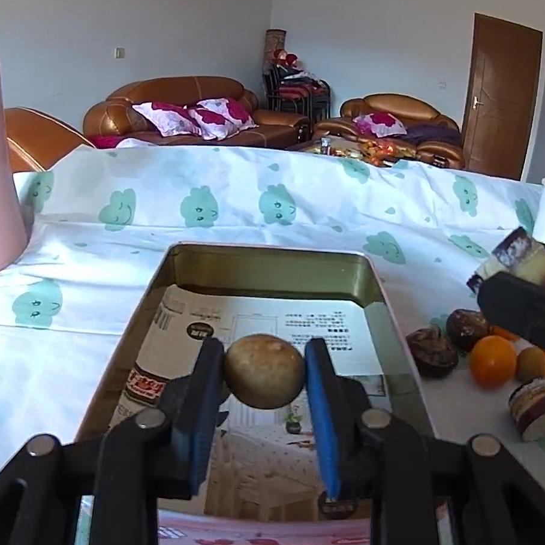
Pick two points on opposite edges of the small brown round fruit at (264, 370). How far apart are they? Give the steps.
Real size ≈ 2.3 cm
Edge pixels: (264, 334), (264, 409)
Size in the image = 409 - 334 = 75 px
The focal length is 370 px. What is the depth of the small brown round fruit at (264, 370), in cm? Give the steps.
Distance = focal length · real size / size in the image = 370 · 2.3 / 75 = 11.3 cm
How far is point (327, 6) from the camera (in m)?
3.72
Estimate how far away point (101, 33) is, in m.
2.20
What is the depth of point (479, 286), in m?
0.11
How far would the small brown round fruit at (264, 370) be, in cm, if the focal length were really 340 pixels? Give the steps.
Distance = focal length · real size / size in the image = 340 · 2.3 / 75 = 10.4 cm
